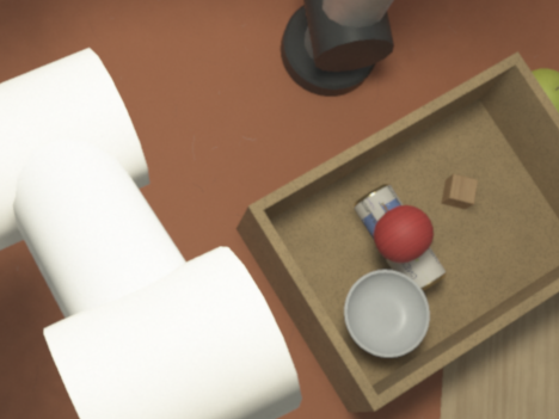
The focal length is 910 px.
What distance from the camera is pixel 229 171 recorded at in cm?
113.8

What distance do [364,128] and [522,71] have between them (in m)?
0.205

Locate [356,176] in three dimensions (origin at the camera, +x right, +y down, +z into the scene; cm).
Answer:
(9.7, -4.2, 116.0)

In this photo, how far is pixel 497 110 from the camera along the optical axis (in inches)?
46.70

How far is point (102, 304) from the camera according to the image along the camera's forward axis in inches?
16.46

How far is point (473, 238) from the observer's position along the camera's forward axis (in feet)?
3.825

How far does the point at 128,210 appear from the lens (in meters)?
0.451

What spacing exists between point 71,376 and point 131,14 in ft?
2.793

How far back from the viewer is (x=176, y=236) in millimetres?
1108

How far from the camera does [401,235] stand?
3.370 feet

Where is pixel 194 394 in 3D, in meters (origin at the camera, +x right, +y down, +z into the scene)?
(-0.037, 0.080, 0.389)

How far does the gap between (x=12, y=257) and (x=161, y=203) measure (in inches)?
7.46

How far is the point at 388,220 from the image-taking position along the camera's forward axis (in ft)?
3.406

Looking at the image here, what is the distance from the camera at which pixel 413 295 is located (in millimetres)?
1091

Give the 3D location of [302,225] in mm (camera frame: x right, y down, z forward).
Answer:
(29, 19, 1134)
